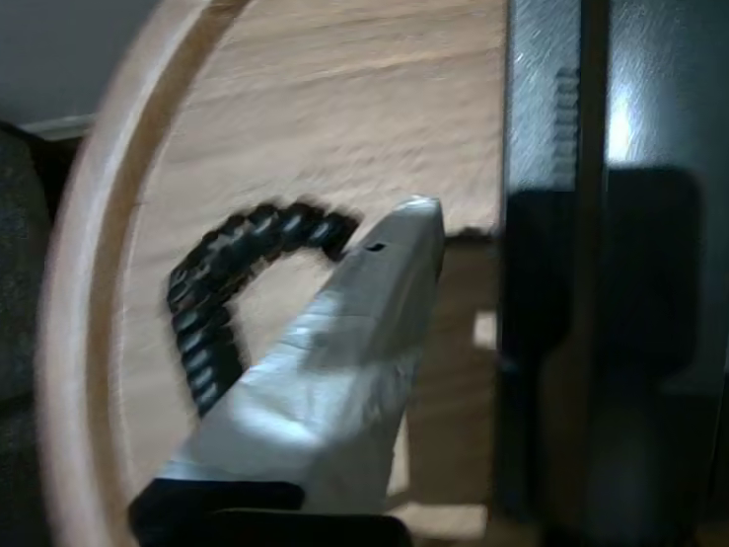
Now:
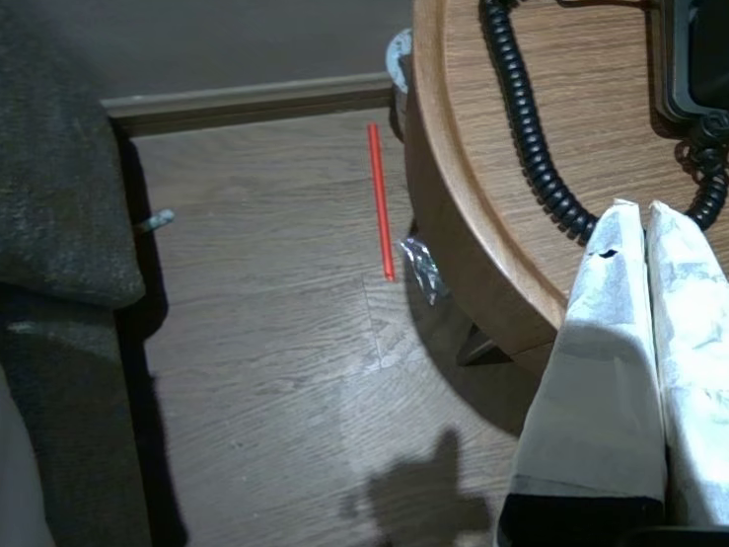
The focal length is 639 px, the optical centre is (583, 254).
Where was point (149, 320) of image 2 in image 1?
hidden
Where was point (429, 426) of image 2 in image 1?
hidden
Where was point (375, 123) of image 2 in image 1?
hidden
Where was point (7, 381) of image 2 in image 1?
out of view
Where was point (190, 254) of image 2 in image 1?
hidden
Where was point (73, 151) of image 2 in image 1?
out of view
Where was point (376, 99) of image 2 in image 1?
hidden
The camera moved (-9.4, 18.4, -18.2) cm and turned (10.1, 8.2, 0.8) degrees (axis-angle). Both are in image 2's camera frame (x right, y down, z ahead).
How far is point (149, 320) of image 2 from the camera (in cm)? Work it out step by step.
In image 1: hidden, so can't triangulate
Estimated depth ~ 79.3 cm
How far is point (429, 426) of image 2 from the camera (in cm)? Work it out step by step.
In image 1: hidden, so can't triangulate
Estimated depth ~ 85.9 cm
